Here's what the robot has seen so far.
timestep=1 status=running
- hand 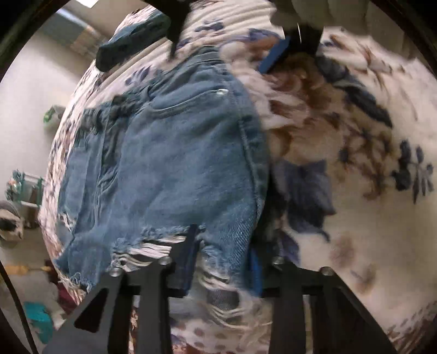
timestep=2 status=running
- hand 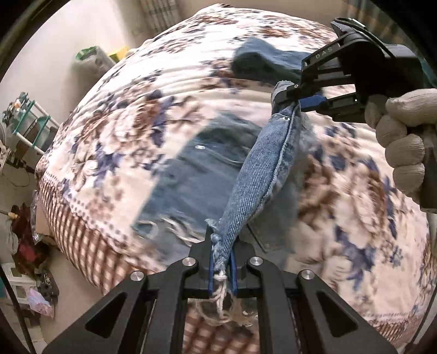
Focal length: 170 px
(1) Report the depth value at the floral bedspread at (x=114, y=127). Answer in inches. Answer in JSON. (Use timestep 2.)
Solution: {"result_in": 13.3}
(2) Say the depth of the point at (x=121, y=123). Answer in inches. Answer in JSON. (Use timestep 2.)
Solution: {"result_in": 13.3}
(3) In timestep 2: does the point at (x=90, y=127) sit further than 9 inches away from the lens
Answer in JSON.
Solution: {"result": true}
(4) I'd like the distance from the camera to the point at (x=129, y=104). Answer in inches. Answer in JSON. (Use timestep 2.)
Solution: {"result_in": 14.3}
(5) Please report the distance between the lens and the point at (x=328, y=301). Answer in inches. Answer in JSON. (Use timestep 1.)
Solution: {"result_in": 1.9}
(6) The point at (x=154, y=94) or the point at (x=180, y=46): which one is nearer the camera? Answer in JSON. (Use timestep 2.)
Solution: {"result": "point at (x=154, y=94)"}
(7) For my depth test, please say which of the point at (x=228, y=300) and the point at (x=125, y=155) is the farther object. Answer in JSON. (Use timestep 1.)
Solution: {"result": "point at (x=125, y=155)"}
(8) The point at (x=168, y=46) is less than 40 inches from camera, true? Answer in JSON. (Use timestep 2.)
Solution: {"result": true}
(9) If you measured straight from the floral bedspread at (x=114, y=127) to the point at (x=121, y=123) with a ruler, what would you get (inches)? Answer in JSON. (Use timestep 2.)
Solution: {"result_in": 0.8}
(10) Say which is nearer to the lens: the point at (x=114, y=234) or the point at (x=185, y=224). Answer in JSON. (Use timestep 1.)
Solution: {"result": "point at (x=185, y=224)"}
